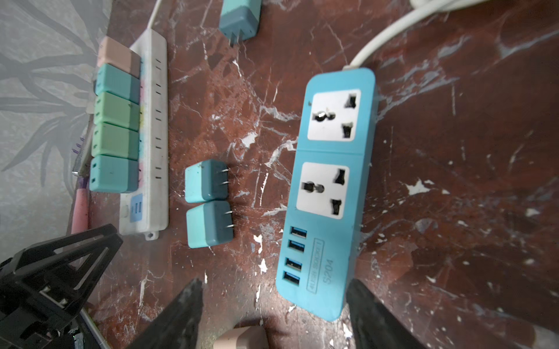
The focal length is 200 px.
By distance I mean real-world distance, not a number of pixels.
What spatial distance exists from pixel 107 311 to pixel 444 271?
481mm

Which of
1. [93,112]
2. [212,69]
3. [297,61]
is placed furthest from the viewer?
[93,112]

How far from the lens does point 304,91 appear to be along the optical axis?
0.625 ft

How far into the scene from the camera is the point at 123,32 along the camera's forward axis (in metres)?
0.456

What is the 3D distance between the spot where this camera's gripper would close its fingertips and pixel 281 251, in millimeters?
55

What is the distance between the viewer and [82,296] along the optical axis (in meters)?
0.211

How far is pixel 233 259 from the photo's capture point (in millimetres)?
213

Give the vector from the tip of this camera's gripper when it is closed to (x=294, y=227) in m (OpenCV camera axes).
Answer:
(0.016, -0.014, 0.054)

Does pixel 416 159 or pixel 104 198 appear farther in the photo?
pixel 104 198

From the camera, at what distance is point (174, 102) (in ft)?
1.014

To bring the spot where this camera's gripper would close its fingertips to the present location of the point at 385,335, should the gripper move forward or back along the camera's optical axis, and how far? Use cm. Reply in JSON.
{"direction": "back", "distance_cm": 3.2}

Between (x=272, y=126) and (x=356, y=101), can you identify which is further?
(x=272, y=126)

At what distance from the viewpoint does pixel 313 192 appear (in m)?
0.145

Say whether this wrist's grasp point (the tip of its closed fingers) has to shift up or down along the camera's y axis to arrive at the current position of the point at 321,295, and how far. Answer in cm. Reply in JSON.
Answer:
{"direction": "down", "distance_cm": 2.4}

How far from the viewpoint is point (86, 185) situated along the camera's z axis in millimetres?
453

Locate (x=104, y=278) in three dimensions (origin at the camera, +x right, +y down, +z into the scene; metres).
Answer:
(-0.309, 0.175, 0.361)

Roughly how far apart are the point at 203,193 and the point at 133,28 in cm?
45.3

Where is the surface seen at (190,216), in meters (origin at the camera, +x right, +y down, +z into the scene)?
(-0.090, 0.042, 0.217)

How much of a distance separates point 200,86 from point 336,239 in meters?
0.260

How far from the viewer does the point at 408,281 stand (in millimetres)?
132

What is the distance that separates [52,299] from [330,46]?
1.149 feet

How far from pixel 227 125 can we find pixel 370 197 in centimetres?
17.4

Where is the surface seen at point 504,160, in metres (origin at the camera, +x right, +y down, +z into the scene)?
(0.137, -0.008, 0.116)

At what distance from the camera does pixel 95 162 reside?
0.247m

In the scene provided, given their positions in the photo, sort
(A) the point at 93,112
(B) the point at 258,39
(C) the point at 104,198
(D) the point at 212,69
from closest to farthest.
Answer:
(B) the point at 258,39
(D) the point at 212,69
(C) the point at 104,198
(A) the point at 93,112

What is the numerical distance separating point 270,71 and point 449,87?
0.155 meters

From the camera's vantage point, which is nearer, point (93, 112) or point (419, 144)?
point (419, 144)
